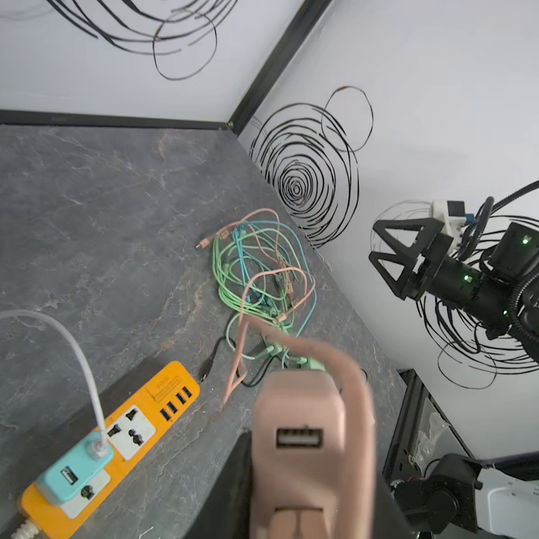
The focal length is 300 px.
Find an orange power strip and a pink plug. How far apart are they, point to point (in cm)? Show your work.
Orange power strip: at (133, 420), depth ≈ 29.4 cm
Pink plug: at (306, 434), depth ≈ 7.8 cm
Gap across the image ≈ 19.0 cm
Depth gap = 29.4 - 7.8 = 21.6 cm
Total distance = √(gap across the image² + depth gap²) = √(19.0² + 21.6²) = 28.8 cm
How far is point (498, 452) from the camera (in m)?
0.718
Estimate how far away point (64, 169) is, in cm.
39.6
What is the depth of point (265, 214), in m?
0.649
